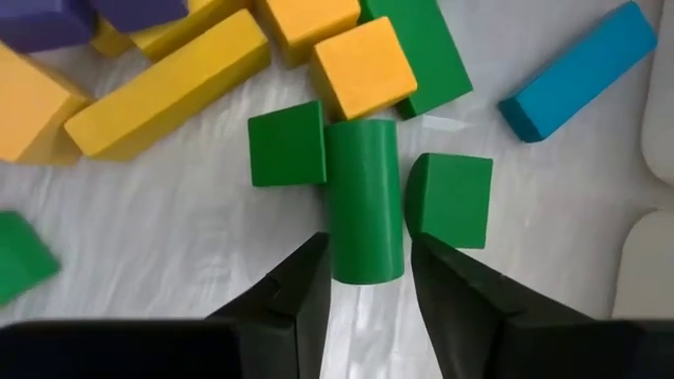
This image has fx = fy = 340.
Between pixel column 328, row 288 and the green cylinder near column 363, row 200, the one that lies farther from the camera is the green cylinder near column 363, row 200.
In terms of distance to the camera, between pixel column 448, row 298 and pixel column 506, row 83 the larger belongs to pixel column 506, row 83.
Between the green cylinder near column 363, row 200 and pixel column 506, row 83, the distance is ten centimetres.
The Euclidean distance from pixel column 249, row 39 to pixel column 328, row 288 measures nine centimetres.
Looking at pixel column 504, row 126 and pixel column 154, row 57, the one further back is pixel column 504, row 126.
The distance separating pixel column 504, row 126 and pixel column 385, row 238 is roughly nine centimetres.
